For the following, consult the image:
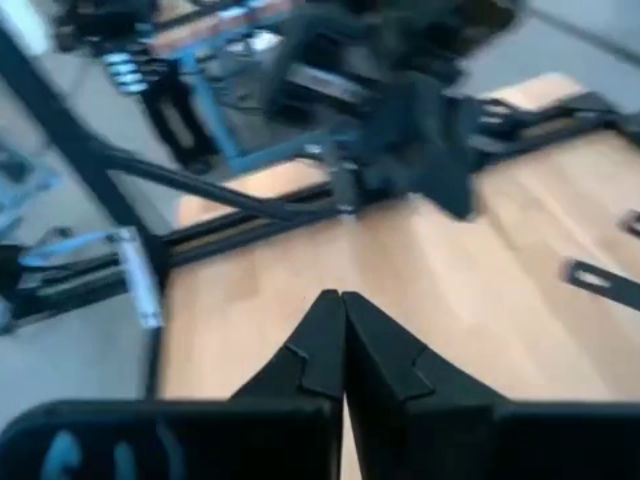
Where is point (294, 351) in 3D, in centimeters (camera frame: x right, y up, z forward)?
(-0.4, -1.9, 7.3)

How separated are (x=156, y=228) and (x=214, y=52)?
1.231 m

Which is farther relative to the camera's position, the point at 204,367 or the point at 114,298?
the point at 114,298

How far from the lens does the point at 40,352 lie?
1742 mm

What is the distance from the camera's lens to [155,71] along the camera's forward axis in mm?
1739

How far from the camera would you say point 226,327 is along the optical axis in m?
0.581

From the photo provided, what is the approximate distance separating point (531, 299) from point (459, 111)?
33.6cm

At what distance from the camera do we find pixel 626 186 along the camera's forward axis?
57.8 cm

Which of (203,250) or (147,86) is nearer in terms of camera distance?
(203,250)

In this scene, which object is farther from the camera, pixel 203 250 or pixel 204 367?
pixel 203 250

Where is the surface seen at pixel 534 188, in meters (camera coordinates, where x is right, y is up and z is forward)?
(0.299, 0.072, 0.615)

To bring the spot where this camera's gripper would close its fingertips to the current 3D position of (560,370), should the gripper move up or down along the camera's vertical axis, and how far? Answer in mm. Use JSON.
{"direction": "down", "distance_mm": 112}

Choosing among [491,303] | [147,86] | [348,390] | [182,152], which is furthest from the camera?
[182,152]

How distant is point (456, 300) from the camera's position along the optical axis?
0.523 meters

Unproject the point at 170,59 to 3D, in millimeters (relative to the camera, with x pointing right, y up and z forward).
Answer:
(-583, 701, 1653)

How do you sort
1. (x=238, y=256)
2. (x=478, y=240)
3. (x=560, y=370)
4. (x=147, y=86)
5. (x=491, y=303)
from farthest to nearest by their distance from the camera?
(x=147, y=86)
(x=238, y=256)
(x=478, y=240)
(x=491, y=303)
(x=560, y=370)

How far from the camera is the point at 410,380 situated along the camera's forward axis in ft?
0.213

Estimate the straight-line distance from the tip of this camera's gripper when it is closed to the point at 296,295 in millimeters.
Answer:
485

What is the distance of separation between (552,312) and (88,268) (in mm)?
689

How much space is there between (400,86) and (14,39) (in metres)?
0.443

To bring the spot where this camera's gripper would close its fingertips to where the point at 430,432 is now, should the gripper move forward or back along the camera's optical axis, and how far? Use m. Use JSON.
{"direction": "back", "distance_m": 0.056}

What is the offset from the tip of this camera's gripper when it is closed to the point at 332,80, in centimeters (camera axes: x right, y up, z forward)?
(0.0, 10.7, 13.2)

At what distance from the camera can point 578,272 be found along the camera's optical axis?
1.208ft

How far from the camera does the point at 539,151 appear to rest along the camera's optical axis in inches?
26.20

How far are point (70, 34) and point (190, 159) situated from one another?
0.871 meters

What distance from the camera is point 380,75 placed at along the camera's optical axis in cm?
24.2

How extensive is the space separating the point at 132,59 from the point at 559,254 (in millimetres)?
1710
